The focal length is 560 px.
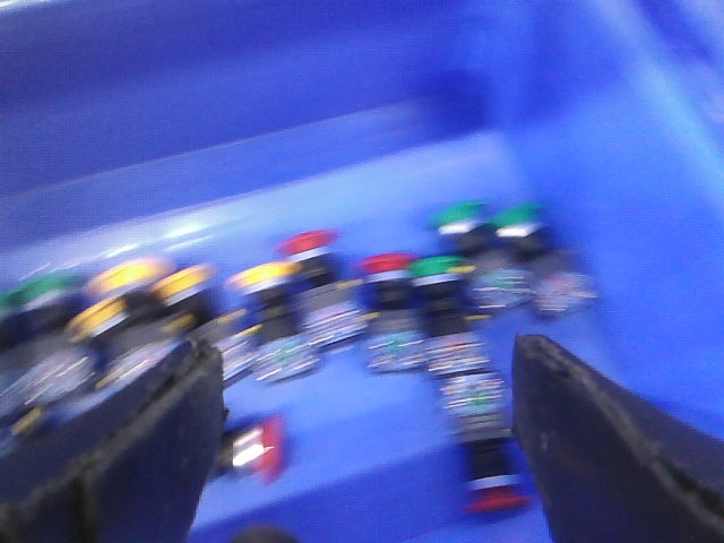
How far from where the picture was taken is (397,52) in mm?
384

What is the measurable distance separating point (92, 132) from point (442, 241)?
0.803 ft

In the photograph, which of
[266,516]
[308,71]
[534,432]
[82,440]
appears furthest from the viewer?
[308,71]

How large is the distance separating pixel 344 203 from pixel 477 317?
0.13 meters

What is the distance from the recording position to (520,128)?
1.318 ft

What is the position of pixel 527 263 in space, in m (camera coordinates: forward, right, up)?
(0.374, 0.110, -0.010)

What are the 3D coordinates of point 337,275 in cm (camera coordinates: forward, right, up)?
(36.6, -1.7, -1.8)

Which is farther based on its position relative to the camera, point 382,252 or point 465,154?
point 465,154

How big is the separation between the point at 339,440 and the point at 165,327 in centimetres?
12.9

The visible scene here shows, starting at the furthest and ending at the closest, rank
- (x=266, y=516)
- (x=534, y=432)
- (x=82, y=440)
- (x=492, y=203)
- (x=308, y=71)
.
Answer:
(x=492, y=203) → (x=308, y=71) → (x=266, y=516) → (x=534, y=432) → (x=82, y=440)

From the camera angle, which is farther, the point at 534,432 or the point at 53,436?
the point at 534,432

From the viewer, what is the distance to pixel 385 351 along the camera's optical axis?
0.35 m

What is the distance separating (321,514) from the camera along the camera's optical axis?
33.9 centimetres

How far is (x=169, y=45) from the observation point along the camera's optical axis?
315 mm

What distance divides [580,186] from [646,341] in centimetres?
10.1

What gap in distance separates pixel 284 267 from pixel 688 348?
0.24m

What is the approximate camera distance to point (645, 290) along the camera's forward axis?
12.71 inches

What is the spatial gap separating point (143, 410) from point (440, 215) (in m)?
0.34

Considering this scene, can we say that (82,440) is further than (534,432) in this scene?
No

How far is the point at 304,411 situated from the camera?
0.36m

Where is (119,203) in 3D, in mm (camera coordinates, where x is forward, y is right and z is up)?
(399, -173, 32)

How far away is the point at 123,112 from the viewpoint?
352mm

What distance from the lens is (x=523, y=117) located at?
0.39 metres
